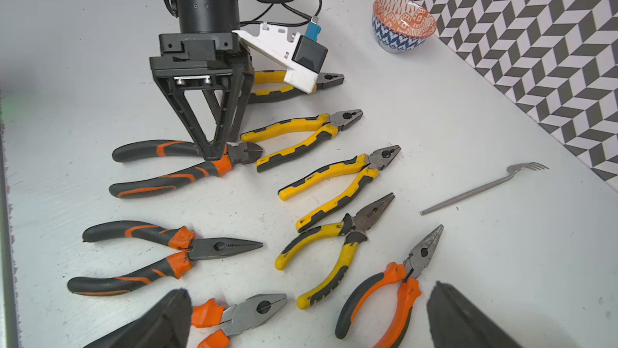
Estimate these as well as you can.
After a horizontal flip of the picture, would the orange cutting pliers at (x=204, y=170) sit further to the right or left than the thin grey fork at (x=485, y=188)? right
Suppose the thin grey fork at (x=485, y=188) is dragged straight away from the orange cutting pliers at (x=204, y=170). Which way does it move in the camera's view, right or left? right
